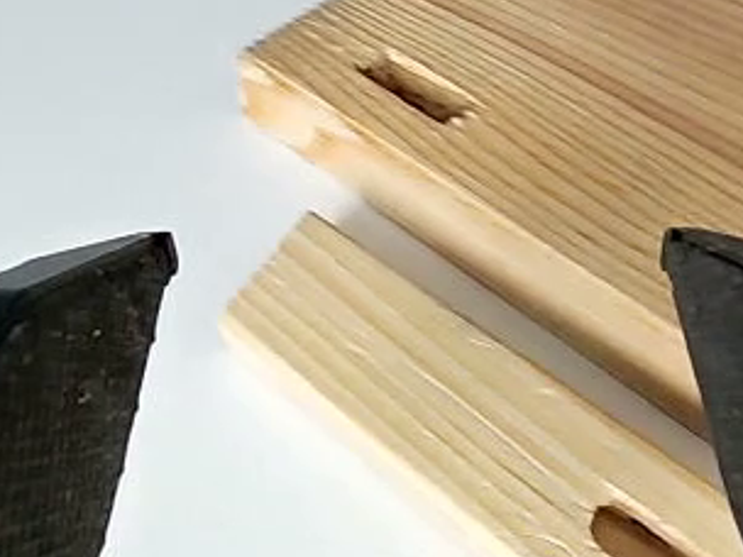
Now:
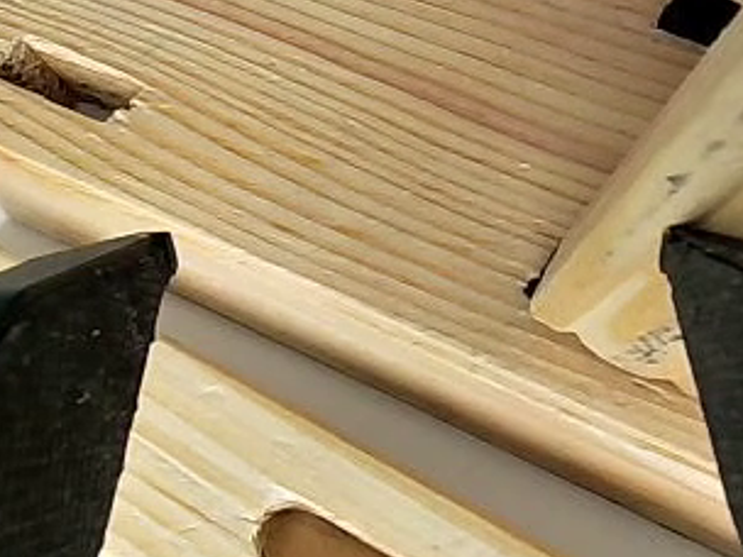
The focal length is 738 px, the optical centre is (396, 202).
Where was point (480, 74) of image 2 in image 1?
out of view
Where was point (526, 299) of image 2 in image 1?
out of view
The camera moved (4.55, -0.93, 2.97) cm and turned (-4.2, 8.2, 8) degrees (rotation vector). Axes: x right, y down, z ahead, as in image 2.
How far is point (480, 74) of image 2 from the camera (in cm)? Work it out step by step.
Same point in image 1: out of view, so can't triangulate
Depth by eye ≈ 17.6 cm
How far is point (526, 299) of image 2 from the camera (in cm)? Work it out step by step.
Same point in image 1: out of view, so can't triangulate
Depth by eye ≈ 14.0 cm
